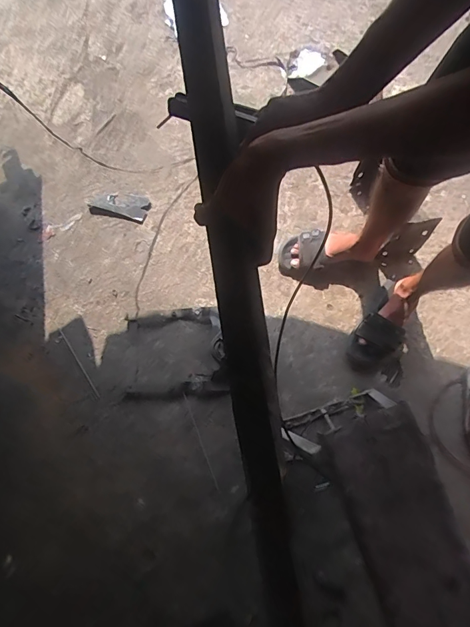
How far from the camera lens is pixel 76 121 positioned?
1.283 meters

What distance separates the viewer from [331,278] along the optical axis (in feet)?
3.927

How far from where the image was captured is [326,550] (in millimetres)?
1055

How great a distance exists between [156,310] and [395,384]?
0.707 m

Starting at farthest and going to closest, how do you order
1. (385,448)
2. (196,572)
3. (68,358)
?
(68,358)
(196,572)
(385,448)

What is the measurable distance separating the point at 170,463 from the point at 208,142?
940 mm

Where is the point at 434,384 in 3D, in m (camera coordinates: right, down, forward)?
(0.554, 0.195, 1.179)

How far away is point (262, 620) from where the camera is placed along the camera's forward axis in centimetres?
106.6

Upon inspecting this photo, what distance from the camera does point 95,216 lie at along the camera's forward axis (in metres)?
1.247

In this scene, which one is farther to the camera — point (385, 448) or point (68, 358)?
point (68, 358)

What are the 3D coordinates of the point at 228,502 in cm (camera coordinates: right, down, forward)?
(-2.1, 50.2, 111.6)

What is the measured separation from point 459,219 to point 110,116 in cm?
111.4

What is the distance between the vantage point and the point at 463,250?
672mm

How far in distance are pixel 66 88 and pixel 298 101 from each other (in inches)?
45.08

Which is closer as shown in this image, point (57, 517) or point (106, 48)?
point (57, 517)

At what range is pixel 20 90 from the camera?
4.212 ft

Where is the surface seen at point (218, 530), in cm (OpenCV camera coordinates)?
(-4.5, 56.8, 109.8)

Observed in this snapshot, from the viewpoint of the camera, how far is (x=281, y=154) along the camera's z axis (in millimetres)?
405

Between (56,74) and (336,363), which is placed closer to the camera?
(336,363)

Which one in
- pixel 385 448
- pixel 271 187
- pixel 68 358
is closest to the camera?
pixel 271 187

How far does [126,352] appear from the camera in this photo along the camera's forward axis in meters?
1.184

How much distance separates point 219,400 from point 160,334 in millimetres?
253

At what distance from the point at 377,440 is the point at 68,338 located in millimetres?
894
